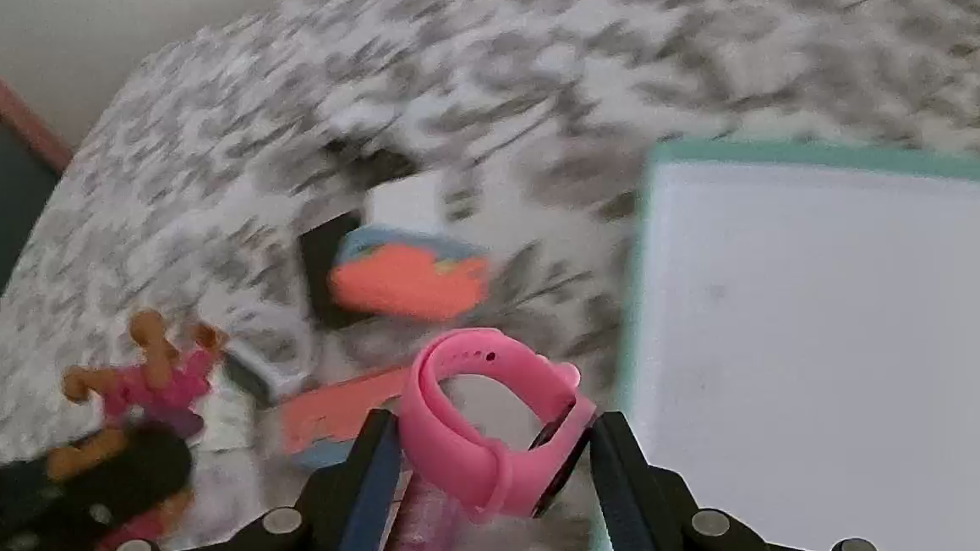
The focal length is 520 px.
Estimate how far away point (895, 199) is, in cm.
19.9
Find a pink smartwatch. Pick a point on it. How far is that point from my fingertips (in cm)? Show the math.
Where the fingertips would meet: at (494, 429), depth ≈ 12.9 cm
Pink smartwatch: at (478, 471), depth ≈ 10.1 cm
Ahead = object depth - fingertip depth = 10.1 - 12.9 = -2.8 cm
Right of the fingertips ≈ -0.4 cm
Down from the fingertips ≈ 0.1 cm
Distance = √(ahead² + right² + down²) = √((-2.8)² + (-0.4)² + 0.1²) = 2.8 cm
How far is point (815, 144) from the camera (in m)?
0.20
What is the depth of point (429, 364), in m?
0.12
